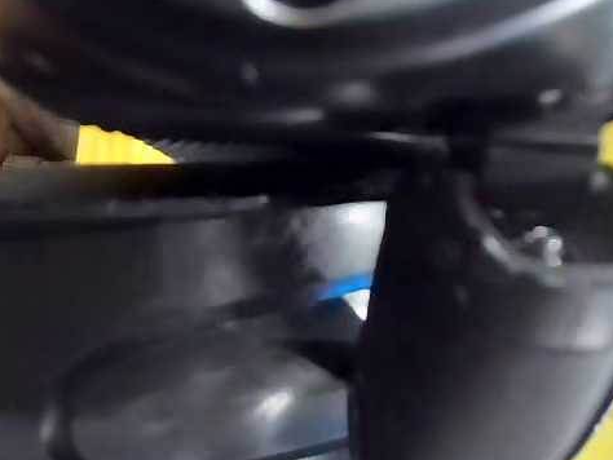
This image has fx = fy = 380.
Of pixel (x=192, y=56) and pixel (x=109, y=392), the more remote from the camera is pixel (x=109, y=392).
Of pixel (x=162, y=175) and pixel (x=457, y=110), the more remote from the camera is pixel (x=162, y=175).
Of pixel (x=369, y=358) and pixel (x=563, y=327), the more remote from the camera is pixel (x=369, y=358).
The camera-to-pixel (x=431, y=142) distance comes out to 5.7 centimetres.
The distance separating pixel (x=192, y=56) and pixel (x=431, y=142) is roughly 3.4 centimetres.
